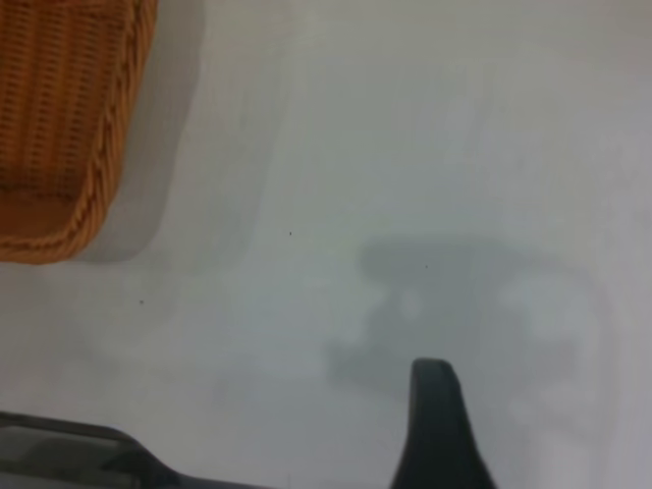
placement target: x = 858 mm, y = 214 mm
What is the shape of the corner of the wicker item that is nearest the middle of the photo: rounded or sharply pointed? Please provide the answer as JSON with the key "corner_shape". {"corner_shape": "rounded"}
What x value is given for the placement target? 858 mm
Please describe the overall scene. The photo looks down on a pale, mostly bare surface with a few tiny dark specks and soft shadows. Part of a brown woven container is visible in the upper left corner. Dark parts, probably belonging to the gripper, extend into view along the bottom edge.
Does the basket near [61, 122] sit beyond the 70 centimeters mark from the camera? (Y/N) N
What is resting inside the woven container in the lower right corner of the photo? The woven container is in the upper left.
